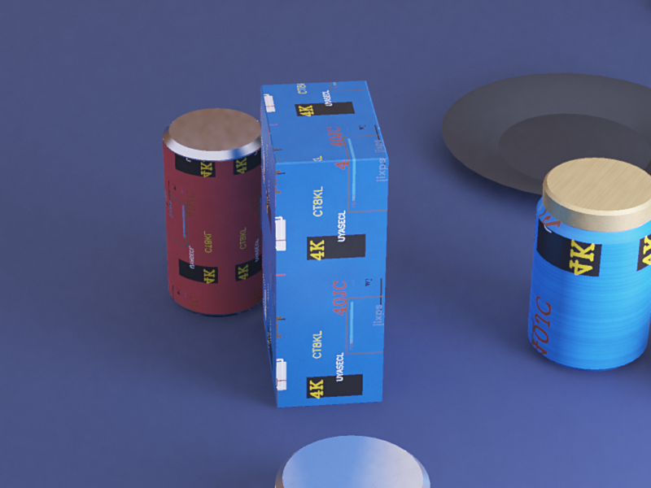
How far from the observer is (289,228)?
1137 mm

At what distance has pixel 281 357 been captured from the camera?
3.879 feet

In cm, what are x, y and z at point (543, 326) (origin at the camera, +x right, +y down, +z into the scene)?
(13.5, 5.1, 123.2)

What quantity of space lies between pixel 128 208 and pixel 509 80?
1.088 feet

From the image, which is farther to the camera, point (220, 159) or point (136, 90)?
point (136, 90)

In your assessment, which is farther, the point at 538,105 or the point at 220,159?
the point at 538,105

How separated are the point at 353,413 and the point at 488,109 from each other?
0.393m

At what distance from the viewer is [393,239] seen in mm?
1373

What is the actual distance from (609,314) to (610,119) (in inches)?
13.50

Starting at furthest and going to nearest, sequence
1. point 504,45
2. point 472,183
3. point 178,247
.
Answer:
point 504,45
point 472,183
point 178,247

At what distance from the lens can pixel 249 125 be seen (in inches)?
49.36

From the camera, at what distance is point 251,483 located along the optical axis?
113.9 centimetres

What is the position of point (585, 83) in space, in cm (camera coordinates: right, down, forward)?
(20.2, -12.5, 154.8)

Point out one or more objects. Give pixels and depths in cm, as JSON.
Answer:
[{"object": "jar", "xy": [592, 265], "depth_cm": 119.1}, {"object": "can", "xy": [214, 211], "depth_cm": 124.2}]

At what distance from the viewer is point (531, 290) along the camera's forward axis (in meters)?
1.242

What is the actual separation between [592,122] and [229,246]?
1.252ft

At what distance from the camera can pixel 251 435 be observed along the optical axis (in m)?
1.178

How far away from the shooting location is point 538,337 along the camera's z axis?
4.073ft
